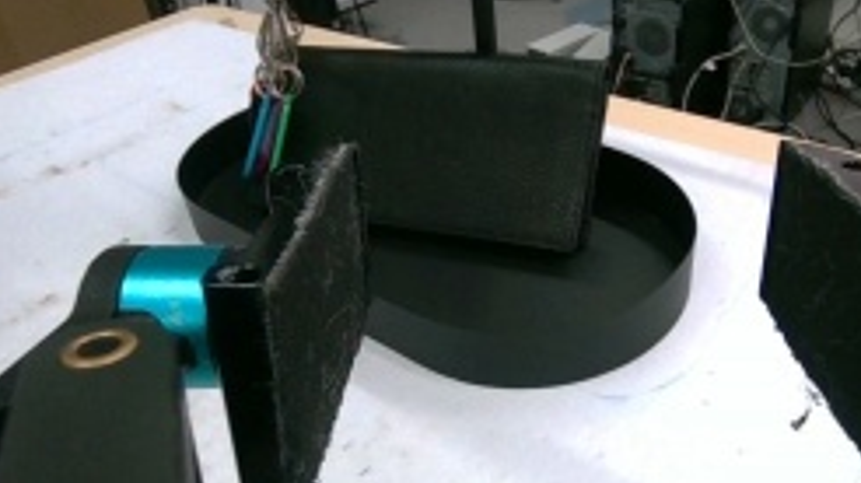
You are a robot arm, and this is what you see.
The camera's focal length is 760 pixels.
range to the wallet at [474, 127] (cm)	37.7
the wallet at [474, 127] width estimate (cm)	9.2
